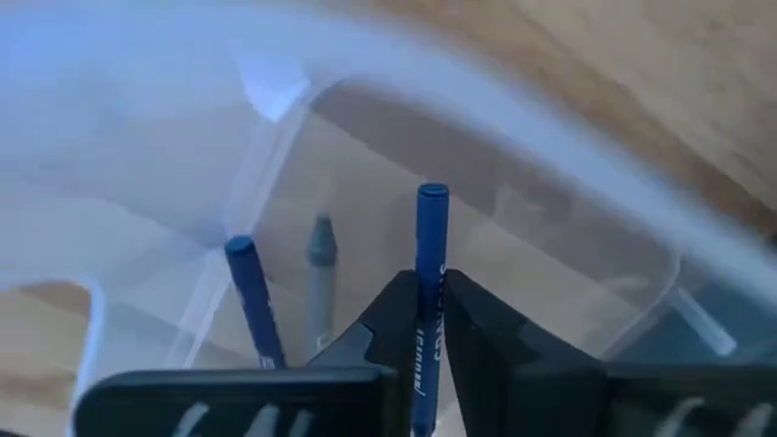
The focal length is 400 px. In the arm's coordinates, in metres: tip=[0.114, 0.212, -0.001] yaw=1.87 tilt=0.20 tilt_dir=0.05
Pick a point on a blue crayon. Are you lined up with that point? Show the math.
Blue crayon: pixel (430, 262)
Going straight down, the gripper lands at: (432, 266)
Gap right in the image ≈ -0.002 m
Gap up in the image ≈ 0.015 m
Image right, in the arm's axes = (cos(yaw), sin(yaw)) = (cos(1.87), sin(1.87)) = (-0.295, 0.956)
Image up, in the arm's axes = (-sin(yaw), cos(yaw)) = (-0.956, -0.295)
Move = gap right * image right + gap up * image up = -0.002 * (-0.295, 0.956) + 0.015 * (-0.956, -0.295) = (-0.014, -0.006) m
Target = tip + move = (0.114, 0.212) + (-0.014, -0.006) = (0.100, 0.206) m
Distance to move = sqrt((-0.014)^2 + (-0.006)^2) = 0.015 m
Lined up (within 0.02 m)? 0.015 < 0.02, so yes
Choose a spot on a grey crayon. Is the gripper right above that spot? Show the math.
Grey crayon: pixel (318, 273)
Going straight down, the gripper lands at: (432, 266)
Gap right in the image ≈ -0.034 m
Gap up in the image ≈ -0.002 m
Image right, in the arm's axes = (cos(yaw), sin(yaw)) = (cos(1.87), sin(1.87)) = (-0.295, 0.956)
Image up, in the arm's axes = (-sin(yaw), cos(yaw)) = (-0.956, -0.295)
Move = gap right * image right + gap up * image up = -0.034 * (-0.295, 0.956) + (-0.002) * (-0.956, -0.295) = (0.012, -0.032) m
Target = tip + move = (0.114, 0.212) + (0.012, -0.032) = (0.126, 0.180) m
Distance to move = sqrt(0.012^2 + (-0.032)^2) = 0.034 m
Lined up (within 0.02 m)? 0.034 >= 0.02, so no
